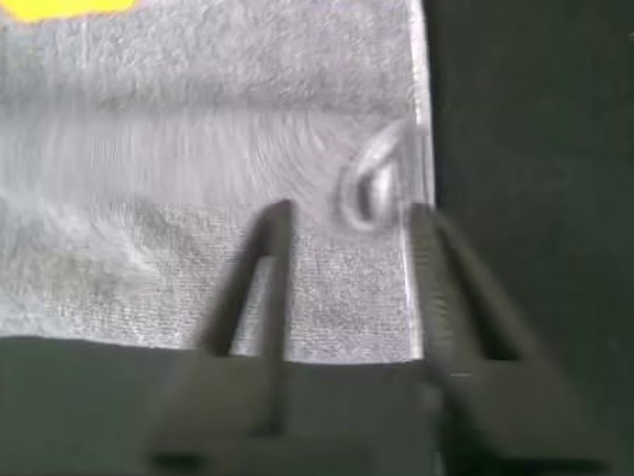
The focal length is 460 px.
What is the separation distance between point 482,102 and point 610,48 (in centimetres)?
5.0

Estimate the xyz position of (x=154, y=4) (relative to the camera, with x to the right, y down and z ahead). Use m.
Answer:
(-0.071, -0.102, 0.199)

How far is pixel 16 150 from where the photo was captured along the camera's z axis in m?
0.223

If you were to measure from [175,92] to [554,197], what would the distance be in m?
0.168

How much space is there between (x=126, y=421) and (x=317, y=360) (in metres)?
0.122

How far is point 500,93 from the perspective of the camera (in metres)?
0.185

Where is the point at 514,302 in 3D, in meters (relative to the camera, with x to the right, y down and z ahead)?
(0.083, 0.027, 0.194)

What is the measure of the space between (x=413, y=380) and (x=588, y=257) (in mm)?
90

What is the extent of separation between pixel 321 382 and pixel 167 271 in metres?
0.088

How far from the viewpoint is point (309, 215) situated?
0.192 m

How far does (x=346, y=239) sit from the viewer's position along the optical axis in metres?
0.192

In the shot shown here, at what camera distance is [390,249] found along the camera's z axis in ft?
0.623

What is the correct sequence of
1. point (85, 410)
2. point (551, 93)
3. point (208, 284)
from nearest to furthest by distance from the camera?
point (551, 93) → point (208, 284) → point (85, 410)

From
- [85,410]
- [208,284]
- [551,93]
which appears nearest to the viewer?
[551,93]

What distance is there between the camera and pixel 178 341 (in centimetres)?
21.8

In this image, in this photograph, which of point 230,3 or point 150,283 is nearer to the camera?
point 230,3

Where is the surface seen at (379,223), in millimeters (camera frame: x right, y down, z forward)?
(25, -6, 188)

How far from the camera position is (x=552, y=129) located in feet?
0.600

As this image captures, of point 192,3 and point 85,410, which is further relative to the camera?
point 85,410

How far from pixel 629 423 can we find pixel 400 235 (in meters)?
0.124

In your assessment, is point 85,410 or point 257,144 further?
point 85,410

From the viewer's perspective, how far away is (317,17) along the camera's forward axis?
0.611 ft

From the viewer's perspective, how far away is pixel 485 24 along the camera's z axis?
0.183 metres
